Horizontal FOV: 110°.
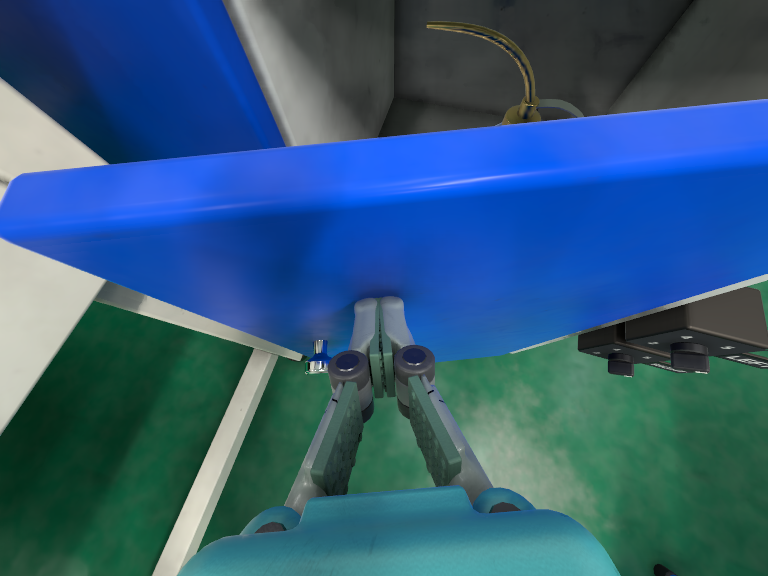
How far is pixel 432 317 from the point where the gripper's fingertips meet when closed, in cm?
7.3

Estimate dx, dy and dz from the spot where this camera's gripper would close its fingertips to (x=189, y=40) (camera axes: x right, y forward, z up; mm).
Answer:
(-104, 12, 155)

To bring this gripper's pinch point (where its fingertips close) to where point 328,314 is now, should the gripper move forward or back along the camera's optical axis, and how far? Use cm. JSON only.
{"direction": "forward", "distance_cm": 2.8}

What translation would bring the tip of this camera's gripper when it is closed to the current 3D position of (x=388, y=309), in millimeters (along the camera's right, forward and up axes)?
(4, -6, 12)

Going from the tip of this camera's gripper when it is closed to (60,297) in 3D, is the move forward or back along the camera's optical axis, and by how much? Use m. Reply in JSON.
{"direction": "forward", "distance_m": 0.020}

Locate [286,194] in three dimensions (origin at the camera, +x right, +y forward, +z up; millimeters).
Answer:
(-25, 69, 24)

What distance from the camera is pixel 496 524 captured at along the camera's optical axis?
0.045m

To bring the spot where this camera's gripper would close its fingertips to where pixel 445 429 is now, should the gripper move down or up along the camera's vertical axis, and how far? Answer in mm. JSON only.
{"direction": "down", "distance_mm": 17}

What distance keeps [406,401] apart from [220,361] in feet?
2.662

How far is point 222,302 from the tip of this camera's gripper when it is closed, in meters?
0.076

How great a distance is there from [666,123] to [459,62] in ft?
1.478

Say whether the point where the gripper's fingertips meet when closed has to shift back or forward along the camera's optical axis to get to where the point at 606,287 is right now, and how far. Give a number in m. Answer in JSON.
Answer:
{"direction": "forward", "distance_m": 0.034}

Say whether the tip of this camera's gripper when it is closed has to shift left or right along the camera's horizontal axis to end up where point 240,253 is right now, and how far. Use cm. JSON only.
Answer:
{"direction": "left", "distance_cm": 4.5}

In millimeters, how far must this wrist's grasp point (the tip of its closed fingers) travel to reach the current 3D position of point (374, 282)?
27

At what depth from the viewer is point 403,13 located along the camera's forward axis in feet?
1.234

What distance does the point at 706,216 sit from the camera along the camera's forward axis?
95 mm

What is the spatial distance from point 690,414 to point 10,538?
1.637 m

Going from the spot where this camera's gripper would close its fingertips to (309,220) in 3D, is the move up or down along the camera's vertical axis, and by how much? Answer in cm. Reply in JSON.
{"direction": "up", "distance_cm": 4.0}

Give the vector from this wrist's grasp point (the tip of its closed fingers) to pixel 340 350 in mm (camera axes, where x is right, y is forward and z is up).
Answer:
(-47, 167, -48)

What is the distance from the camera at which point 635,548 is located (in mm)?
586
